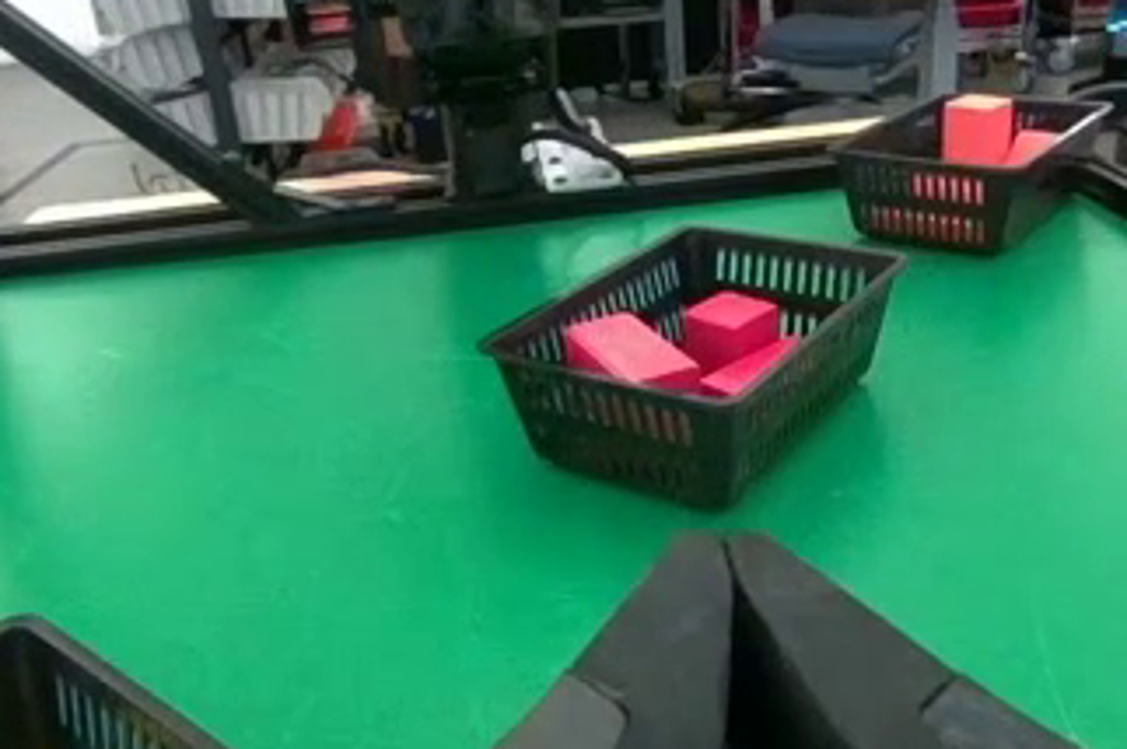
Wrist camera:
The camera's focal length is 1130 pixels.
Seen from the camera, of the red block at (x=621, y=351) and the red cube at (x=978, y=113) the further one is the red cube.
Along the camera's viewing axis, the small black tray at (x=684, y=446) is 15 inches out.
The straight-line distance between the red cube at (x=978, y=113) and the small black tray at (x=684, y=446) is 14 inches.
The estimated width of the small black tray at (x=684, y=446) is 7 inches.
